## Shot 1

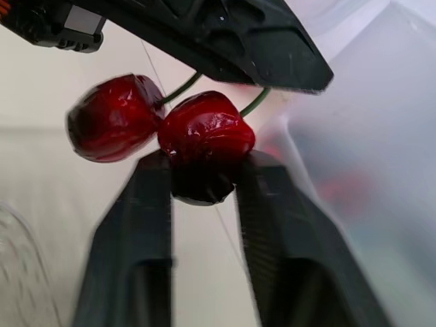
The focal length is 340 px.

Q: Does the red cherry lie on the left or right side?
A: left
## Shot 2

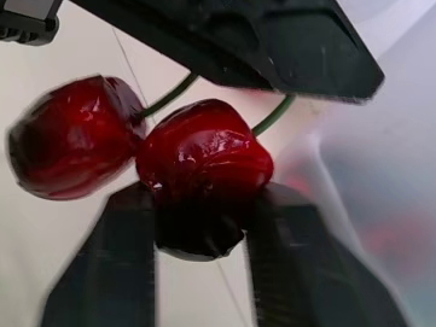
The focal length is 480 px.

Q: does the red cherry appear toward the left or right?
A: left
